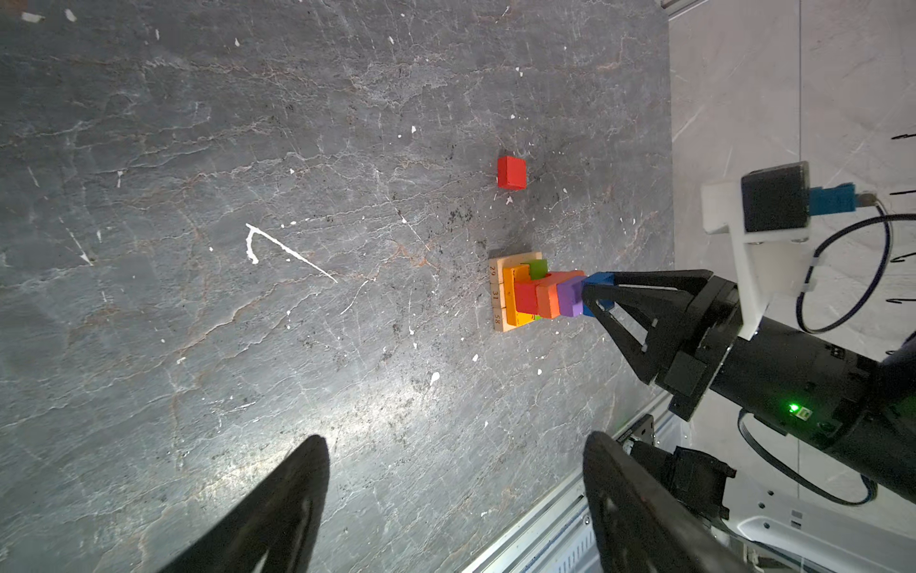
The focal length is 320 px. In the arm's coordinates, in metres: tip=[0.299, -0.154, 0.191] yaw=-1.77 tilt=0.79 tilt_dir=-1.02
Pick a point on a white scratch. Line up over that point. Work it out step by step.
White scratch: pixel (253, 229)
Where the gripper would land: (309, 352)
Error right in the picture ~ -0.038 m
Error up in the picture ~ 0.082 m
Picture right, in the arm's axes = (cos(yaw), sin(yaw)) = (cos(-1.77), sin(-1.77)) = (-0.198, -0.980)
Picture up, in the arm's axes = (-sin(yaw), cos(yaw)) = (0.980, -0.198)
Move = error right * picture right + error up * picture up = -0.038 * (-0.198, -0.980) + 0.082 * (0.980, -0.198) = (0.088, 0.021) m
New position = tip + move = (0.299, -0.154) + (0.088, 0.021) = (0.387, -0.133) m
Length of the move = sqrt(0.088**2 + 0.021**2) = 0.090 m
Lined up before the move (within 0.02 m)? 0.090 >= 0.02, so no
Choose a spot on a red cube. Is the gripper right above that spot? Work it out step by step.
Red cube: pixel (510, 165)
Where the gripper would land: (309, 352)
Error right in the picture ~ 0.193 m
Error up in the picture ~ 0.166 m
Picture right, in the arm's axes = (cos(yaw), sin(yaw)) = (cos(-1.77), sin(-1.77)) = (-0.198, -0.980)
Picture up, in the arm's axes = (-sin(yaw), cos(yaw)) = (0.980, -0.198)
Move = error right * picture right + error up * picture up = 0.193 * (-0.198, -0.980) + 0.166 * (0.980, -0.198) = (0.124, -0.222) m
New position = tip + move = (0.299, -0.154) + (0.124, -0.222) = (0.423, -0.376) m
Length of the move = sqrt(0.124**2 + (-0.222)**2) = 0.254 m
Lined up (within 0.02 m)? 0.254 >= 0.02, so no
